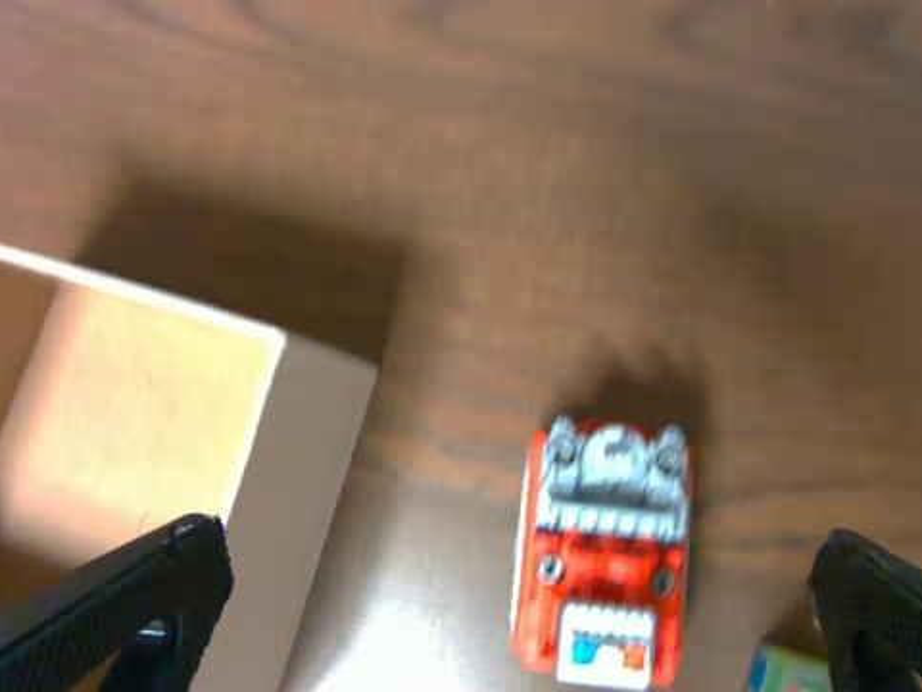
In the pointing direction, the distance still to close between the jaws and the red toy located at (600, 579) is 9.3 centimetres.
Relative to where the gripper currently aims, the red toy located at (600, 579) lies 2.9 centimetres to the right and 9.5 centimetres down.
